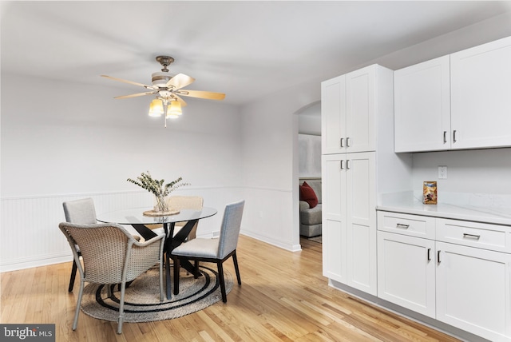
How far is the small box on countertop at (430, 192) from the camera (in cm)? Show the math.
Edges: (429, 181), (429, 204)
Real span ≈ 21.1 cm
Apparent span = 204 − 181 = 23 px
Focal length ≈ 290 px
Distance = focal length × real span ÷ apparent span = 290 × 21.1 ÷ 23 = 266.0 cm
